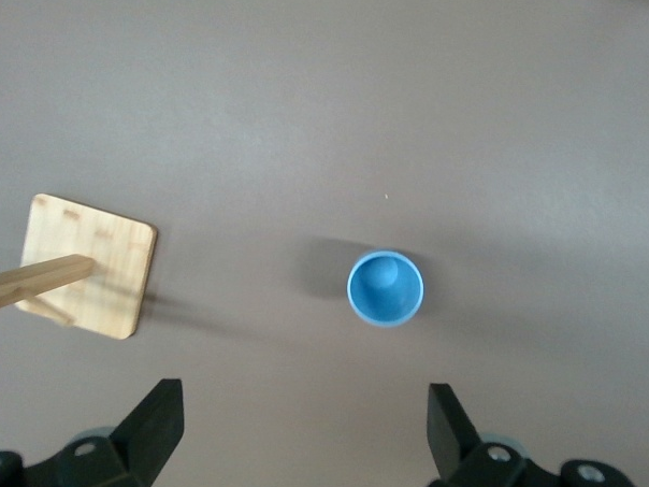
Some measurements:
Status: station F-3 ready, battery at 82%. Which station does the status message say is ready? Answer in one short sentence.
The station that is ready is F-3.
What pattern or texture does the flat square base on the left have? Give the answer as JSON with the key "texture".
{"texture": "wood grain"}
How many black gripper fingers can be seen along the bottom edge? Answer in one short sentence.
There are two black gripper fingers.
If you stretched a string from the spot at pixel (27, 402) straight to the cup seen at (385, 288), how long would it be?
Roughly 0.522m
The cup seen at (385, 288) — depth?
Roughly 0.528m
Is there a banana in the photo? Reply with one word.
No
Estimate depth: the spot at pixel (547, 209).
Roughly 0.516m
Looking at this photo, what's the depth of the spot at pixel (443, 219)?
Roughly 0.524m
